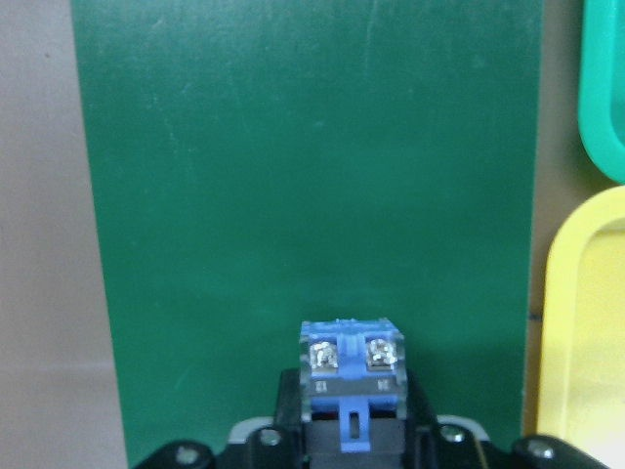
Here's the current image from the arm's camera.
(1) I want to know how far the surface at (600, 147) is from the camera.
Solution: Estimated at 7.7 inches.
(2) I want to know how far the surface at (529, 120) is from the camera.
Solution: Estimated at 5.9 inches.
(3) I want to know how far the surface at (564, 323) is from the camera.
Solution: Estimated at 8.3 inches.
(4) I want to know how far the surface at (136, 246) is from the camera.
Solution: Estimated at 5.9 inches.
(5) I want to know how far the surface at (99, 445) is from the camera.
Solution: Estimated at 9.5 inches.
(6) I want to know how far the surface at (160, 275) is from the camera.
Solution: Estimated at 6.0 inches.
